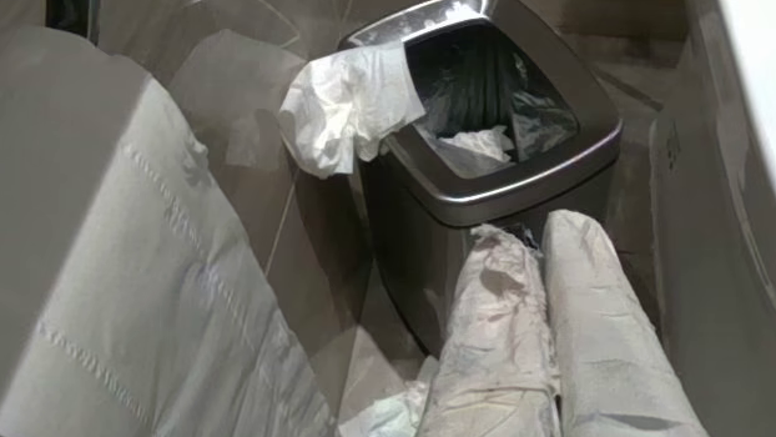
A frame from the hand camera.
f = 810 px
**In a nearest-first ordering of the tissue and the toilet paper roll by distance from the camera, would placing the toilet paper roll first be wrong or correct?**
Correct.

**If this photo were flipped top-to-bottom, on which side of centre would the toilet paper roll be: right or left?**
Left.

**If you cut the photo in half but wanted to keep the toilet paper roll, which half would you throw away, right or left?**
Right.

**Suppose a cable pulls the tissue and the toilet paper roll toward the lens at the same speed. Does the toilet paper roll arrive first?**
Yes.

